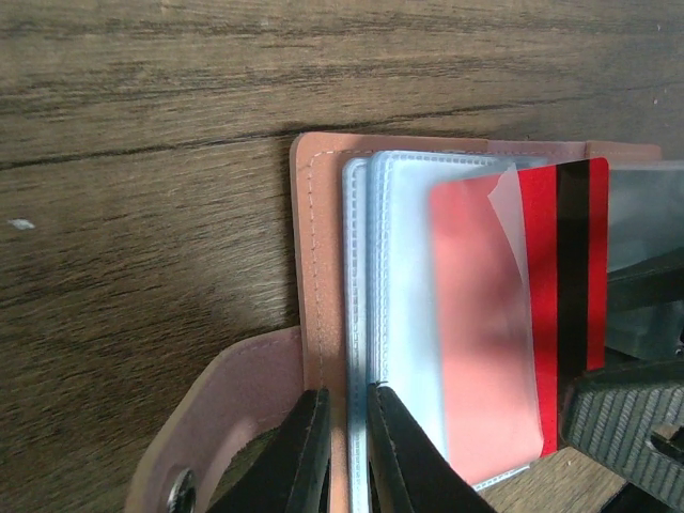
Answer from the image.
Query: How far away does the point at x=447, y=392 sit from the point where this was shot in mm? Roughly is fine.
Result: 105 millimetres.
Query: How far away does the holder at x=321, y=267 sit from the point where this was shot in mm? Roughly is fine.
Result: 89 millimetres.
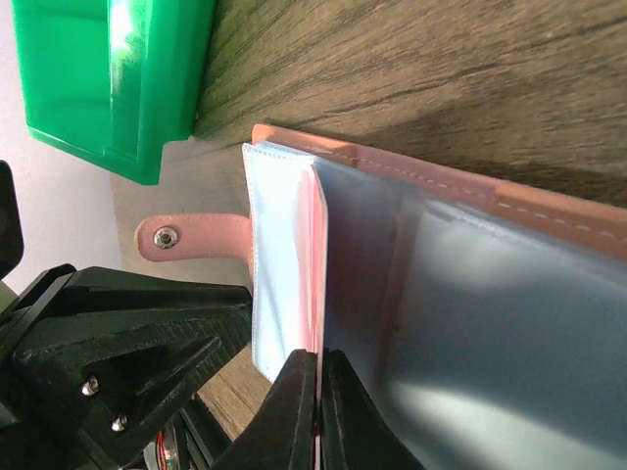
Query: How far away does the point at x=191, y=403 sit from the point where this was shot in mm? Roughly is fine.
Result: 333 millimetres.
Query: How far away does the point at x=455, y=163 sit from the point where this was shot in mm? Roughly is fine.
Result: 78 millimetres.
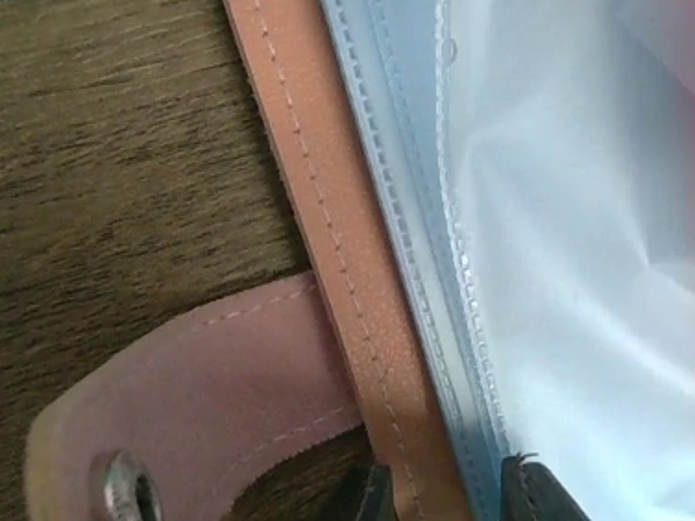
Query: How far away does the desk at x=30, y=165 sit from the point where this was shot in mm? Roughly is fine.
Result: 86 millimetres.
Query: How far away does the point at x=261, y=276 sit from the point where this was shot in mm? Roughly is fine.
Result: 93 millimetres.
